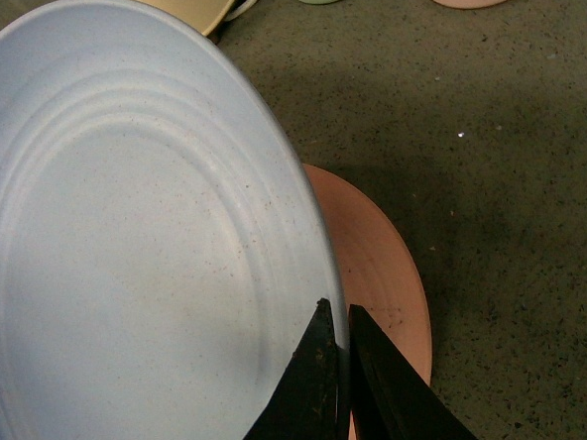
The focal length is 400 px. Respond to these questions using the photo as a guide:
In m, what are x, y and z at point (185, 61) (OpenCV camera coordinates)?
(-0.032, -0.046, 0.117)

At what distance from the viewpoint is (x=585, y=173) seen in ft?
0.703

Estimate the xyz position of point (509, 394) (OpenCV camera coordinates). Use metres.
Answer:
(0.105, 0.085, 0.187)

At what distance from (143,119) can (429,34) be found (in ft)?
0.774

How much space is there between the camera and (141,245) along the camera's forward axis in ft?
0.456

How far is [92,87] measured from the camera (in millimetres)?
148

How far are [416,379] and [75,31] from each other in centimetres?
15.0

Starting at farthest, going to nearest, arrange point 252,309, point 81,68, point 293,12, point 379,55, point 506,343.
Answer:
point 293,12, point 379,55, point 506,343, point 81,68, point 252,309

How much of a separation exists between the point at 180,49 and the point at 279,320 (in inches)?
3.28

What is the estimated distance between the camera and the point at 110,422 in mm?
143

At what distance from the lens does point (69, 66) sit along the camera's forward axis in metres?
0.148

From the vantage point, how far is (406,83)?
28.2 cm

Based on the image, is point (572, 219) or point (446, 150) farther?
point (446, 150)

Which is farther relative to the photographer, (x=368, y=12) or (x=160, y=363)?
(x=368, y=12)

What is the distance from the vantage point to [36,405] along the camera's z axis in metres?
0.162

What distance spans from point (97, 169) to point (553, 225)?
225mm

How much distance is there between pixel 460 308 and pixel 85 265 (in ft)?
0.603

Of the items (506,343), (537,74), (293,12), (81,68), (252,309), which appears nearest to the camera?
(252,309)

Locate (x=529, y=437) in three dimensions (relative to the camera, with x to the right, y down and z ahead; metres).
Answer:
(0.110, 0.101, 0.178)

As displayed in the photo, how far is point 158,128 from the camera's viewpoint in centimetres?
13.9

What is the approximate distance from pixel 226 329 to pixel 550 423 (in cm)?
16.1

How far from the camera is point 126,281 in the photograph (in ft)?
0.464

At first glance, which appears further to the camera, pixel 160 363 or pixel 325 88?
pixel 325 88
